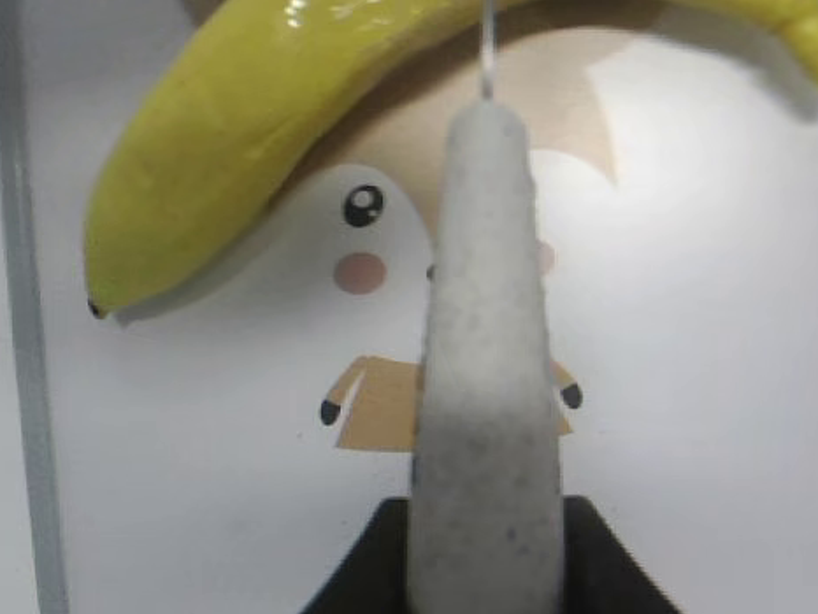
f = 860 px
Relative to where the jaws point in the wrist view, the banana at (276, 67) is 5.8 cm up.
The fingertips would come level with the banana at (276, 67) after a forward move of 10.4 cm.
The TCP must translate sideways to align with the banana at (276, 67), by 4.4 cm to the left.
